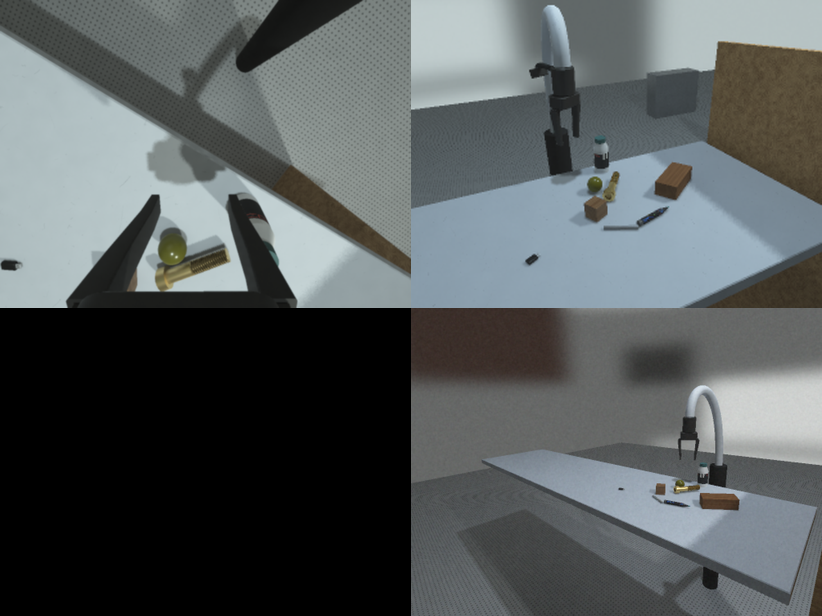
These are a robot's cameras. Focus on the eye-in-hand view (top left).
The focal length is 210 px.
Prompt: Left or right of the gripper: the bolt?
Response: left

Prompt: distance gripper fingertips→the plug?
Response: approximately 33.7cm

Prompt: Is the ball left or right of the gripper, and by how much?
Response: left: 3.3cm

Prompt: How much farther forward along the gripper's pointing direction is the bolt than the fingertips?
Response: approximately 7.5cm

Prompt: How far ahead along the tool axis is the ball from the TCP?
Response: approximately 6.4cm

